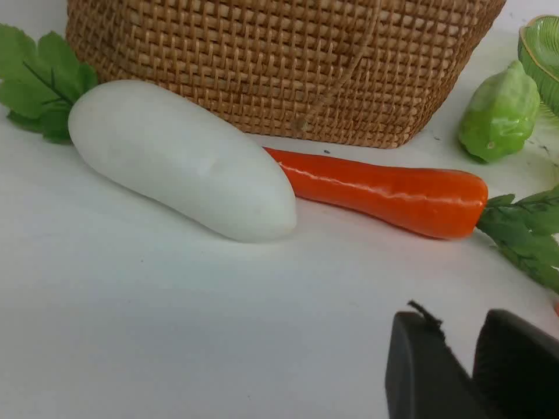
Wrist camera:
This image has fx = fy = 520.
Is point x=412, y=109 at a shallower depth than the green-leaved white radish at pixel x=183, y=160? Nope
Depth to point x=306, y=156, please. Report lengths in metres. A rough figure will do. 0.31 m
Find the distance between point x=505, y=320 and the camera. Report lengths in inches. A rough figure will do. 4 in
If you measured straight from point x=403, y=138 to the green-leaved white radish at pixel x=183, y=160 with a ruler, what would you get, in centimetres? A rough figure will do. 18 cm
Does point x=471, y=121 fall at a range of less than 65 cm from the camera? Yep
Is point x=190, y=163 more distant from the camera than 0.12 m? Yep
